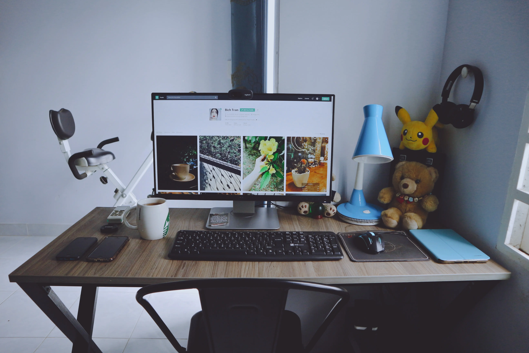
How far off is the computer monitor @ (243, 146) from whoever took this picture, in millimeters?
About 1014 millimeters from the camera.
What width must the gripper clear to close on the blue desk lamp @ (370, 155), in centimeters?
Best guess: 10.7 centimeters.
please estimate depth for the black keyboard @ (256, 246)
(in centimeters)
About 87.4 centimeters.
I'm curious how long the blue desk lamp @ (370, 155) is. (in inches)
Roughly 13.4 inches at its longest.
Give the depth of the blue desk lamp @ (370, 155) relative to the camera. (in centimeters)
Somewhere near 93.2 centimeters.
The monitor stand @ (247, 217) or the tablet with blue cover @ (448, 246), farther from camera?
Farther: the monitor stand
